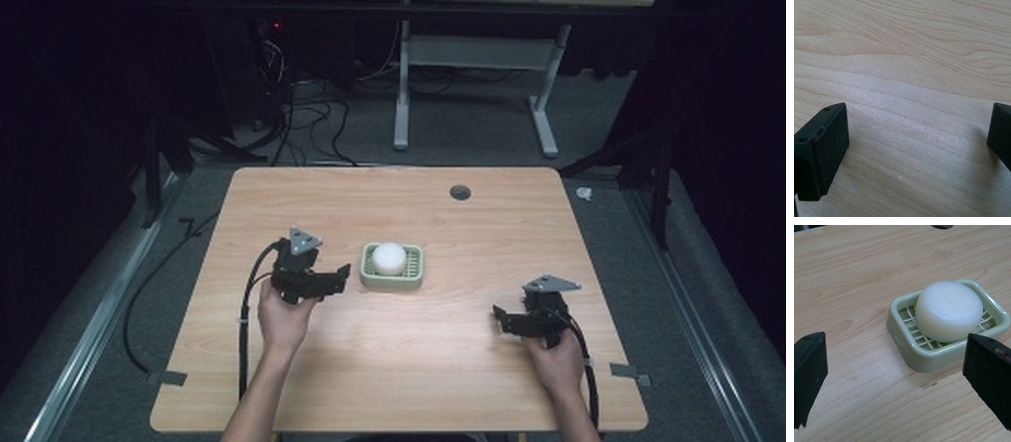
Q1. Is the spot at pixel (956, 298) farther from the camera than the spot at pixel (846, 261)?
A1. Nope

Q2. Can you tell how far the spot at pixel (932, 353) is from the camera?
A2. About 7.5 inches

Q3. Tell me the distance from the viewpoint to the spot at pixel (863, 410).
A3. About 7.2 inches

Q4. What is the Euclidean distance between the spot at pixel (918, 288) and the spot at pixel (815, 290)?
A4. About 5.8 inches

